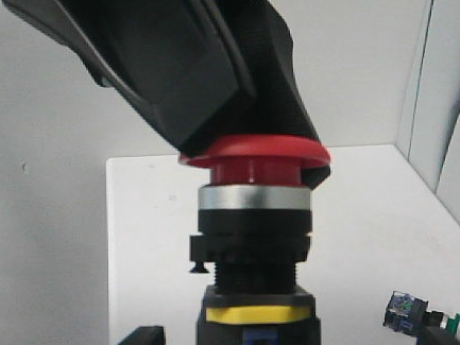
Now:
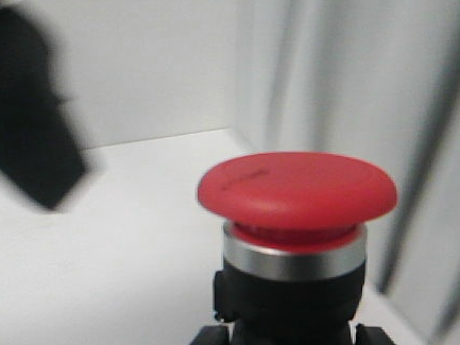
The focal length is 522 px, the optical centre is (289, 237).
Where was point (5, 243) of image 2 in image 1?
[185, 230]
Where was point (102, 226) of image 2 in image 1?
hidden
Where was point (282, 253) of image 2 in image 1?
moved
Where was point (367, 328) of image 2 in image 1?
on the gripper
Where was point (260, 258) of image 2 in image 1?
moved
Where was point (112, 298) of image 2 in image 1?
hidden
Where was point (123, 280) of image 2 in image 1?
hidden
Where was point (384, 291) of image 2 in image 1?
out of view
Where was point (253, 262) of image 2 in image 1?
moved
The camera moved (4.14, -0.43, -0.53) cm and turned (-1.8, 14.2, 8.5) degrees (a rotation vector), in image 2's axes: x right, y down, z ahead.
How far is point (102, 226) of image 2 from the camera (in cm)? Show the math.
In image 1: hidden, so can't triangulate
Depth by eye ≈ 69.1 cm
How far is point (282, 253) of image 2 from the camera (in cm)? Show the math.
In image 1: it moved, so can't triangulate
Depth by eye ≈ 9.1 cm
